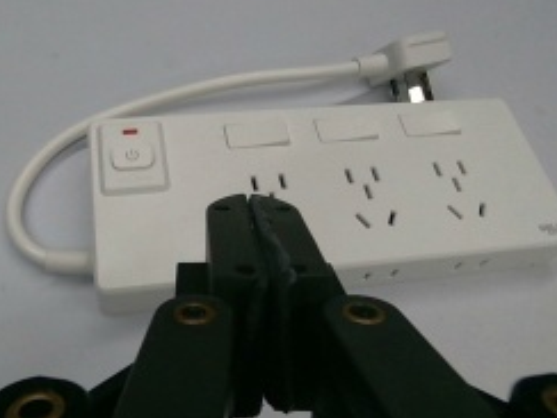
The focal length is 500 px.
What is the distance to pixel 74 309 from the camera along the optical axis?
0.651ft

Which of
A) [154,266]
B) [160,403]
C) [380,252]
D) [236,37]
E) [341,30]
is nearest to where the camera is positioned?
[160,403]

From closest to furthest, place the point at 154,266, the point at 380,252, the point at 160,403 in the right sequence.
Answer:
the point at 160,403 → the point at 154,266 → the point at 380,252

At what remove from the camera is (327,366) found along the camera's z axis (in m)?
0.077

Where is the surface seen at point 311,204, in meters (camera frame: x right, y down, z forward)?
(0.013, -0.002, 0.219)

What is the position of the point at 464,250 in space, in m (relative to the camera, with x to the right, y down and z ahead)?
(0.079, 0.018, 0.223)

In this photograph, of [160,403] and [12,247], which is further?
[12,247]

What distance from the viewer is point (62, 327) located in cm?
19.4

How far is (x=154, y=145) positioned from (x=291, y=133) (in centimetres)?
6.4

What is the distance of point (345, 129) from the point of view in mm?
245

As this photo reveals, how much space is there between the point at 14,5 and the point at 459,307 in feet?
0.962

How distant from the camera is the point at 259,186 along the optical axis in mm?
219

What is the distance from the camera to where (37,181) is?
0.224 m

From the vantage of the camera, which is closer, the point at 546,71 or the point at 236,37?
the point at 236,37

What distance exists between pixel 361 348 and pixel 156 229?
0.143 metres

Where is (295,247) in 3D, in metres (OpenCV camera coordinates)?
(0.003, 0.007, 0.092)

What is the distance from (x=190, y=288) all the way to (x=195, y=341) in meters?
0.021

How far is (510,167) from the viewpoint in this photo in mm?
253

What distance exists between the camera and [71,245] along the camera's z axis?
0.698ft

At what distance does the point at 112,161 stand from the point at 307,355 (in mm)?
153

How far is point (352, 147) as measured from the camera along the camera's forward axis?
24.0 centimetres
